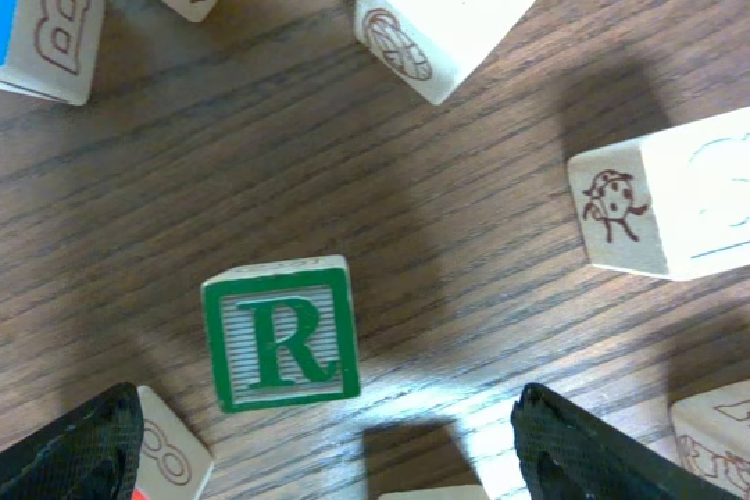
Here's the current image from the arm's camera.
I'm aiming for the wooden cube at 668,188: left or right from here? To line up with the wooden cube at 668,188, the gripper must shift right.
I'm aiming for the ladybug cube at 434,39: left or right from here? To line up with the ladybug cube at 434,39, the gripper must shift right.
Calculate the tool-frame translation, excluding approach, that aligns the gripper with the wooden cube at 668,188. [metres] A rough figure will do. To line the gripper up with the wooden cube at 668,188 in its own frame, it should move 0.07 m to the right and 0.04 m up.
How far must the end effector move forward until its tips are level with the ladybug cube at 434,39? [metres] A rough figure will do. Projected onto the approach axis, the distance from the fingertips to the ladybug cube at 434,39 comes to 0.03 m.
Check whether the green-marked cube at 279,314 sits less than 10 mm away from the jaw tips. No.
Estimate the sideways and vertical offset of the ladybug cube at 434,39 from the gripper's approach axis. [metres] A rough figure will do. In the end effector's frame, pointing the fingers straight at the ladybug cube at 434,39 calls for a shift of 0.02 m to the right and 0.07 m up.
